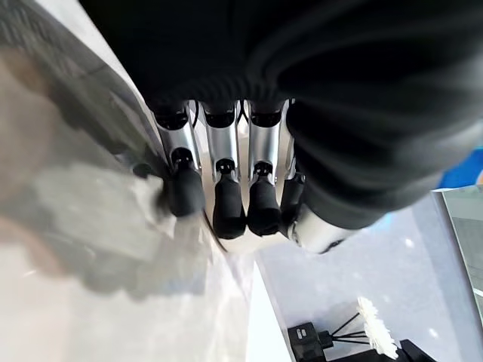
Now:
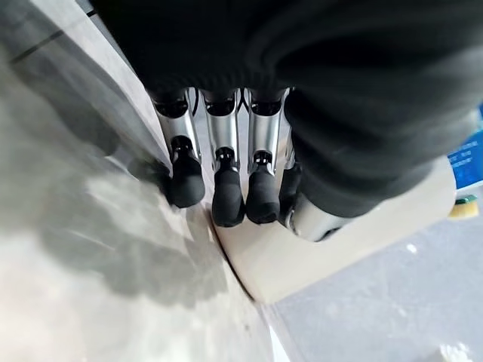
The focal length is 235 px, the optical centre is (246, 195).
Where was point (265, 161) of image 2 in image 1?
[265, 171]
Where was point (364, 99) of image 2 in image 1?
on the gripper
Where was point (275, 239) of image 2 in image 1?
hidden
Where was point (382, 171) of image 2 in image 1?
on the gripper
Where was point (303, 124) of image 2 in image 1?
on the gripper
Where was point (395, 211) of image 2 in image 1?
hidden
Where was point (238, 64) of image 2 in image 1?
on the gripper
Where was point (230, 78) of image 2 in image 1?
on the gripper
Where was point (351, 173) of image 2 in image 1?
on the gripper
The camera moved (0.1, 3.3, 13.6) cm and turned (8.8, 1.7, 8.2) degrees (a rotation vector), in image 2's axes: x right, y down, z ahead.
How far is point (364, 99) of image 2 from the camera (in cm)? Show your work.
Same point in image 1: it moves with the camera, so can't triangulate
Depth by eye ≈ 4.9 cm
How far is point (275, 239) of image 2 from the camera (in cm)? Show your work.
Same point in image 1: hidden, so can't triangulate
Depth by eye ≈ 17.7 cm
